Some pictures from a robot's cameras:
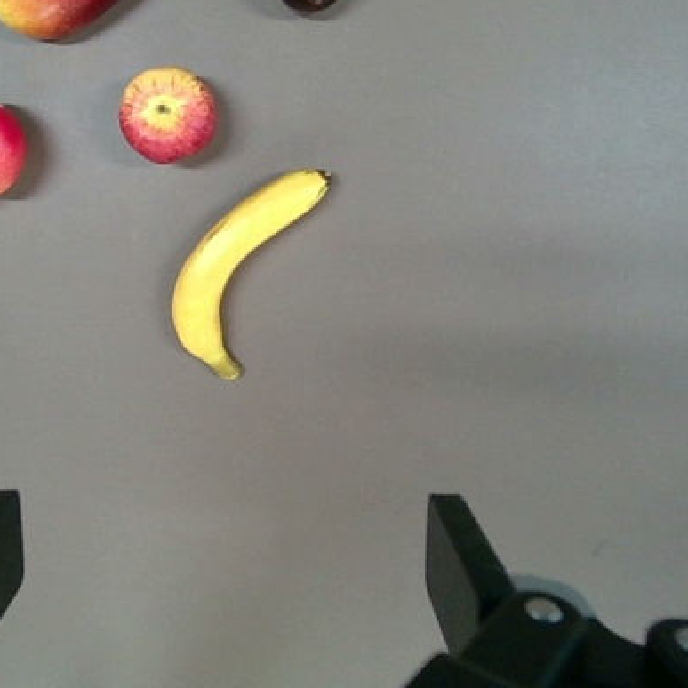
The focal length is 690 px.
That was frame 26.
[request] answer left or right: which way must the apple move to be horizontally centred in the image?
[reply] right
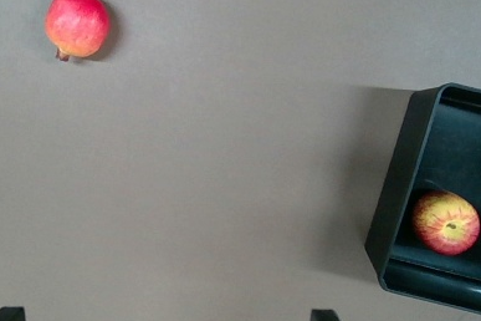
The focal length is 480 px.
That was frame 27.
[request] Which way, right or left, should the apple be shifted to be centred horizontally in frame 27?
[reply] left
